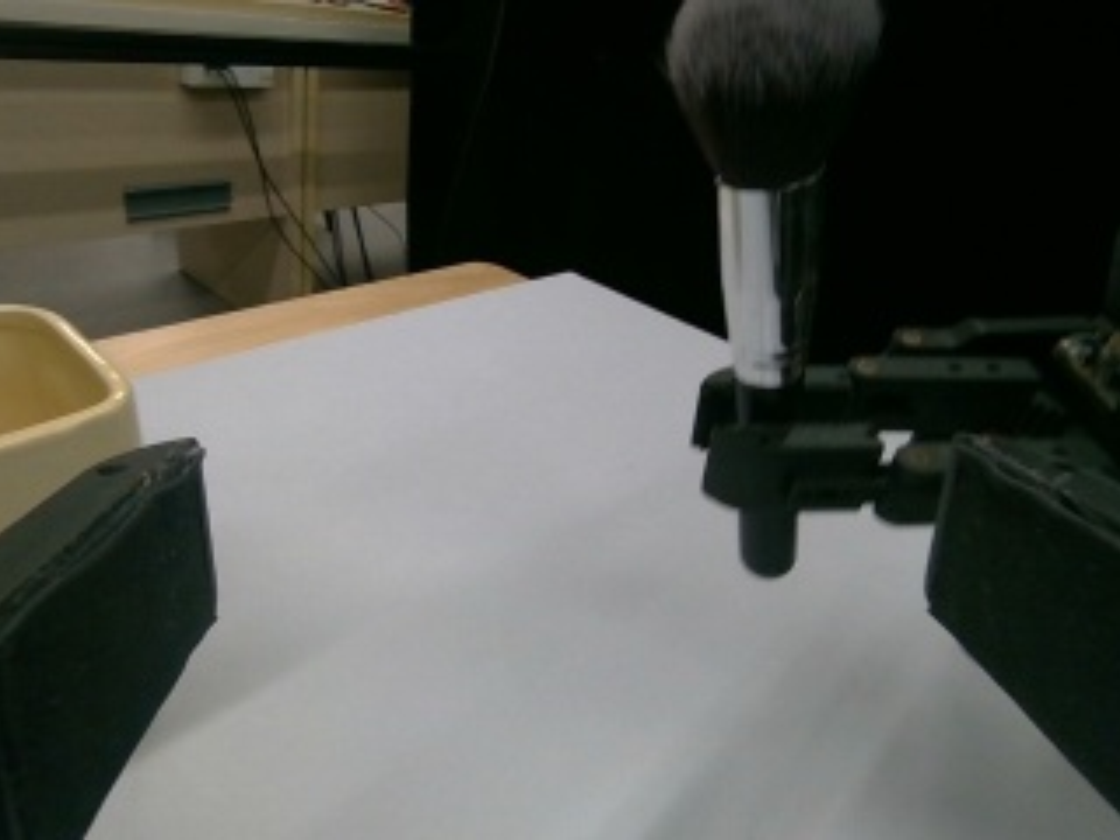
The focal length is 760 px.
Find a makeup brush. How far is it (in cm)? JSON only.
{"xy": [764, 57], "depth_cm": 12.8}
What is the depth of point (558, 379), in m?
0.498
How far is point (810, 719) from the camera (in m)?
0.282
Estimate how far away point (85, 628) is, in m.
0.067
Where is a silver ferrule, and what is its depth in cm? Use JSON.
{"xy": [764, 218], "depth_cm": 15.3}
